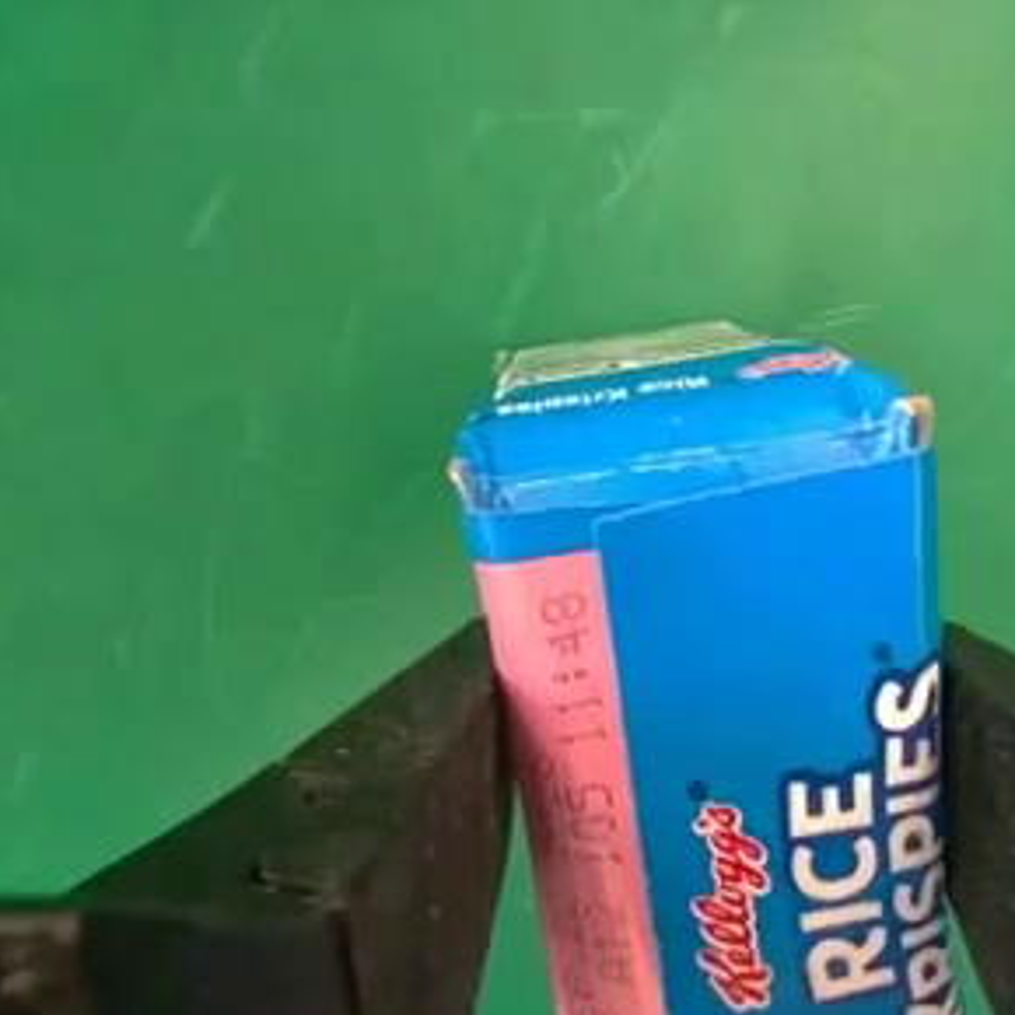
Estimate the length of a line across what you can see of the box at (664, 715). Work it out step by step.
Real span ≈ 3.4 cm
Edge pixels: (511, 725), (940, 698)
Span in pixels = √((940 - 511)² + (725 - 698)²) = 430 px
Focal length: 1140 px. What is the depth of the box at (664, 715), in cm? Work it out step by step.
Distance from the camera = focal length × real span / span in pixels = 1140 × 3.4 / 430 = 9.0 cm
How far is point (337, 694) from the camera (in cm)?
21.5
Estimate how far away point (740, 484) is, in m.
0.08
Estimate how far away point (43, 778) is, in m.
0.22
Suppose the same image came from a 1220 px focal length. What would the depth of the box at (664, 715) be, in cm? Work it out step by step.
Distance from the camera = focal length × real span / span in pixels = 1220 × 3.4 / 430 = 9.6 cm
